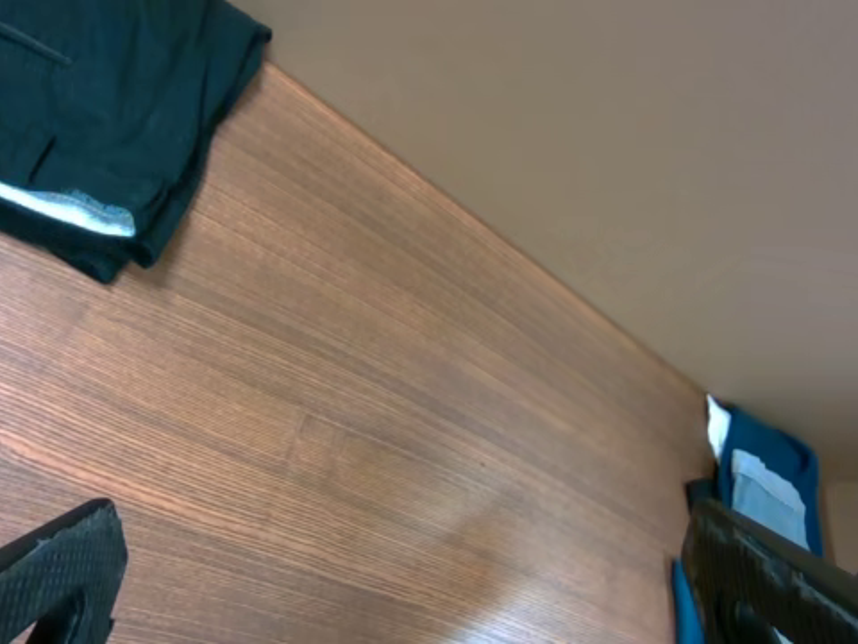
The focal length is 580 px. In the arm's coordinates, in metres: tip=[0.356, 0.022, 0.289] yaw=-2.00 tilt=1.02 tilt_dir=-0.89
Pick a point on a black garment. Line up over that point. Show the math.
Black garment: pixel (75, 92)
Where the gripper would land: (83, 555)
Offset right in the image ≈ -0.068 m
Offset up in the image ≈ 0.270 m
Image right, in the arm's axes = (cos(yaw), sin(yaw)) = (cos(-2.00), sin(-2.00)) = (-0.416, -0.909)
Image up, in the arm's axes = (-sin(yaw), cos(yaw)) = (0.909, -0.416)
Move = offset right × image right + offset up × image up = -0.068 × (-0.416, -0.909) + 0.270 × (0.909, -0.416) = (0.274, -0.051) m
New position = tip + move = (0.356, 0.022) + (0.274, -0.051) = (0.630, -0.029) m
Length of the move = √(0.274² + (-0.051)²) = 0.279 m
Lined up before the move (within 0.02 m)? 0.279 ≥ 0.02, so no
